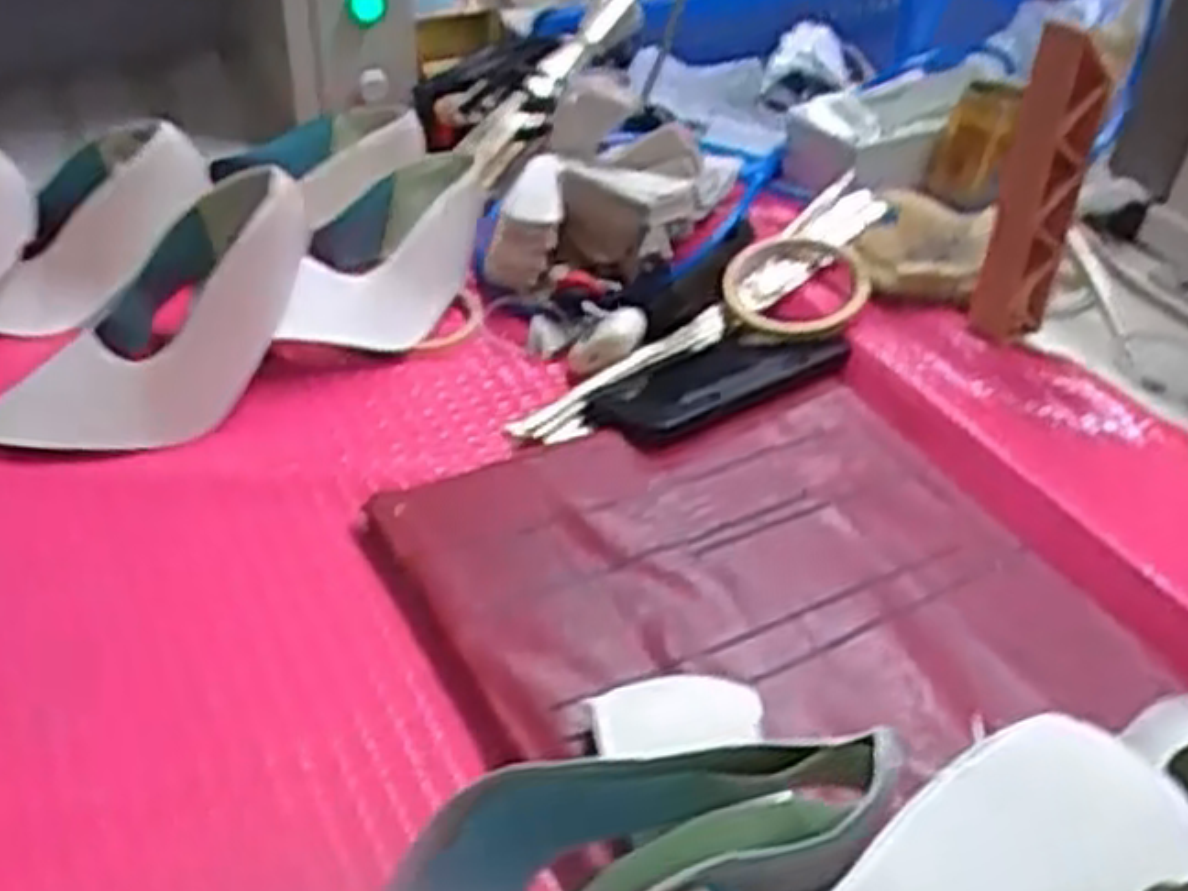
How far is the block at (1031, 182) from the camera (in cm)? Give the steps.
Opposite edges: (1086, 30), (992, 338)
True span ~ 18.6 cm
Span in pixels = sqrt((1086 - 992)**2 + (338 - 30)**2) = 322 px
Focal length ~ 1390 px
Distance = focal length * true span / span in pixels = 1390 * 18.6 / 322 = 80.3 cm
